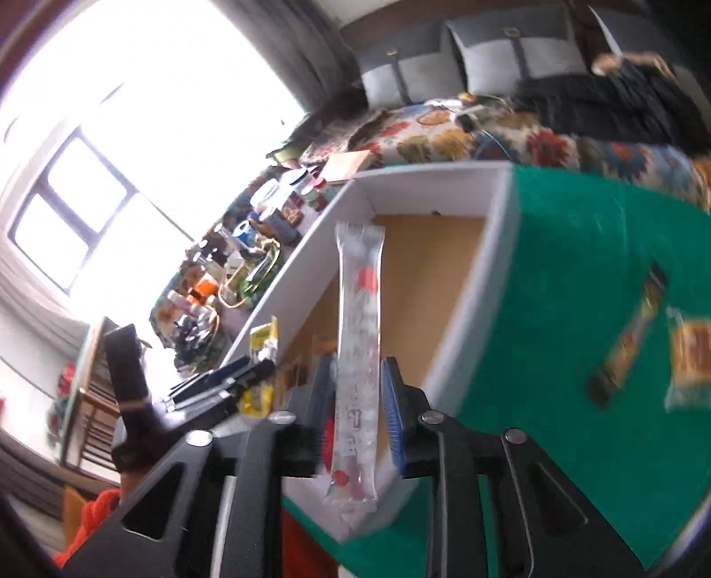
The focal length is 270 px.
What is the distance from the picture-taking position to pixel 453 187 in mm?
401

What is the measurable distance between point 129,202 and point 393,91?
7.191 ft

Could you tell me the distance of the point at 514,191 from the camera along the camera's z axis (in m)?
0.336

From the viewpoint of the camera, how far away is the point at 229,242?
91.2cm

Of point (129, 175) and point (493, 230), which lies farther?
point (129, 175)

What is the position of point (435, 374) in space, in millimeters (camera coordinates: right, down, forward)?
(76, 73, 235)

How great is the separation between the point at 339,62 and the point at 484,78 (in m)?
0.993

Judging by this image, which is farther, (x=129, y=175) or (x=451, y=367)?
(x=129, y=175)

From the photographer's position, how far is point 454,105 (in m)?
0.852

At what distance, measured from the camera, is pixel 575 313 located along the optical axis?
0.260 meters

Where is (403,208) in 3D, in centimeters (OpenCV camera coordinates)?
(10.2, -16.9, 51.8)

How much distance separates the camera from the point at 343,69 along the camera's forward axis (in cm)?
132.0

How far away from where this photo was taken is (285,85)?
1309 millimetres

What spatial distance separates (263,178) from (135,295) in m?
1.666

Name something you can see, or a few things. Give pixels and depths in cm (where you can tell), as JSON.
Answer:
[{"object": "long clear stick packet", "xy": [357, 355]}, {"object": "green cloth", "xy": [577, 266], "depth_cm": 28.5}, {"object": "wrapped cake", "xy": [693, 355]}, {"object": "dark snack bar", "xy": [631, 342]}]

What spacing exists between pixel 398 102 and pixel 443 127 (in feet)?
1.566

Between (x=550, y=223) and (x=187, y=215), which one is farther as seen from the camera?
(x=187, y=215)

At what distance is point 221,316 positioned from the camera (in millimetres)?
854
